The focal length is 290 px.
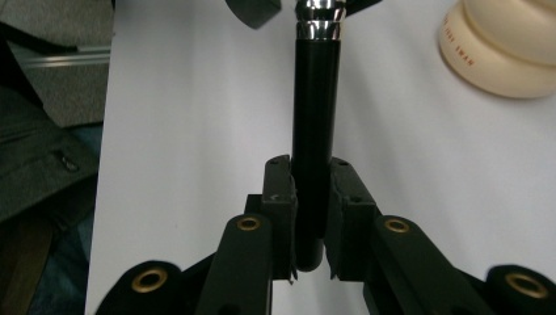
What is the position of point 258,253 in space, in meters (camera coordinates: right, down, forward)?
(-0.004, 0.020, 0.059)

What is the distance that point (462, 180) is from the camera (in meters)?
0.180

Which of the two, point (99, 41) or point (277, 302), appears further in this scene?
point (99, 41)

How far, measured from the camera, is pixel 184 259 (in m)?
0.149

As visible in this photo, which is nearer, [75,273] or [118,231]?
[118,231]

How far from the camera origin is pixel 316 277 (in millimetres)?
149

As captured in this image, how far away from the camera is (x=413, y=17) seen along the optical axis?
0.835ft

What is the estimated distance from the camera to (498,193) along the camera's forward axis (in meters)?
0.178

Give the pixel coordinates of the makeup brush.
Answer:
(315, 118)

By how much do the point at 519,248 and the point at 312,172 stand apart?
0.155 meters

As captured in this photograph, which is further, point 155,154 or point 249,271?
point 155,154

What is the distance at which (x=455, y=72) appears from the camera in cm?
22.5

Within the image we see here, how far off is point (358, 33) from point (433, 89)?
77mm

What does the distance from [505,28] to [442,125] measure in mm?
67

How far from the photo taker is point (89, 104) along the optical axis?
72.2 cm

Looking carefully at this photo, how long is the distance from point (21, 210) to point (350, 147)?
22.6cm

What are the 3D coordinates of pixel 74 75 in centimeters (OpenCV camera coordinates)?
(-54.6, -22.3, 75.9)

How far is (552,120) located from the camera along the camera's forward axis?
0.208 m
